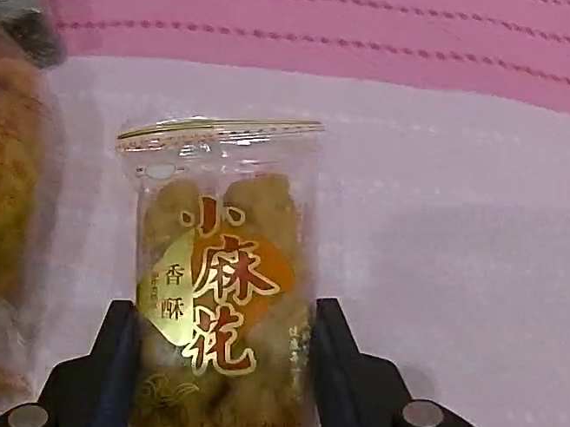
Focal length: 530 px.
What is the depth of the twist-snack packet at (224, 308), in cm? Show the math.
Real span ≈ 3.5 cm
Endpoints: (139, 308), (311, 308)
Span in the image = 311 − 139 = 172 px
Depth = focal length × real span / span in the image = 530 × 3.5 / 172 = 10.8 cm
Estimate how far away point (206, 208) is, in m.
0.12
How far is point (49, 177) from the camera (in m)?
0.15
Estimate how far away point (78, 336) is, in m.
0.13
